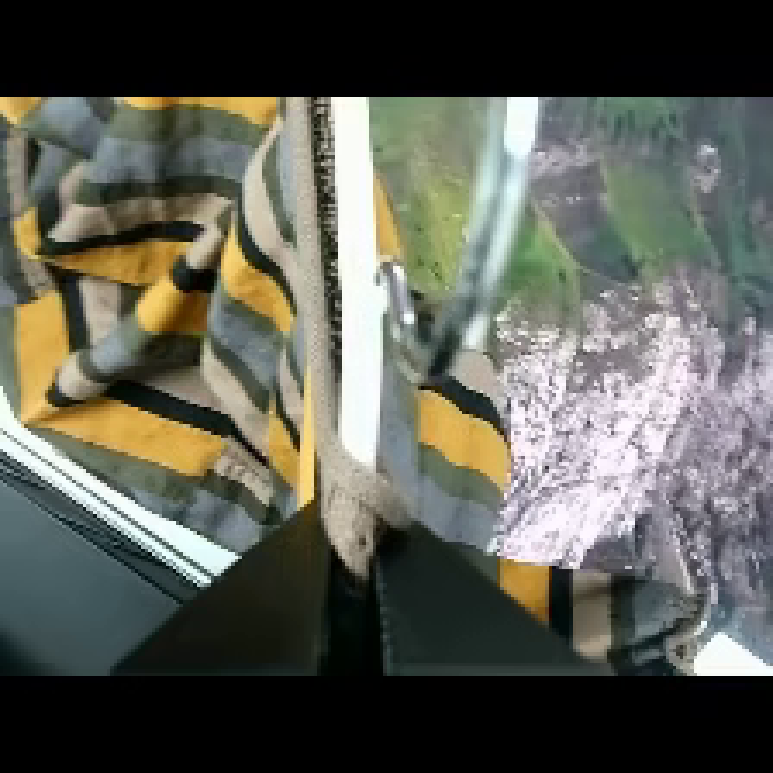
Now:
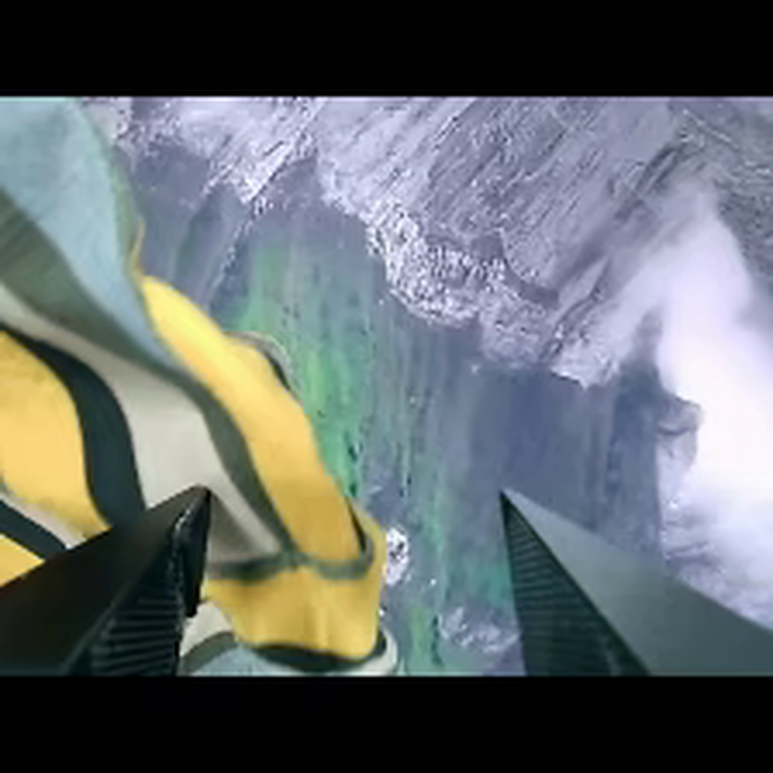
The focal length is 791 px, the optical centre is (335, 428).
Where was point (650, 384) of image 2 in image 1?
out of view
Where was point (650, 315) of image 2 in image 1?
out of view
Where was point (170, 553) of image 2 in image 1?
on the gripper
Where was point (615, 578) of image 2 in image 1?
on the gripper
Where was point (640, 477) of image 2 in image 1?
out of view
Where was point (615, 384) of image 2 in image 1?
out of view
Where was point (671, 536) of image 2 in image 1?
out of view
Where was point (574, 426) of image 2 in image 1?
out of view
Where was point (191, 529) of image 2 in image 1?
on the gripper
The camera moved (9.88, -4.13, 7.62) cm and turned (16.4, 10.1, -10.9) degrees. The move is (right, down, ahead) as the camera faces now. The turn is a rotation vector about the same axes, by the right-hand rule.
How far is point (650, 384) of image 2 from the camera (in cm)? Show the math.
Same point in image 1: out of view, so can't triangulate
Estimated depth ≈ 47.8 cm
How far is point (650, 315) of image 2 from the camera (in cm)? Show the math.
Same point in image 1: out of view, so can't triangulate
Estimated depth ≈ 48.4 cm
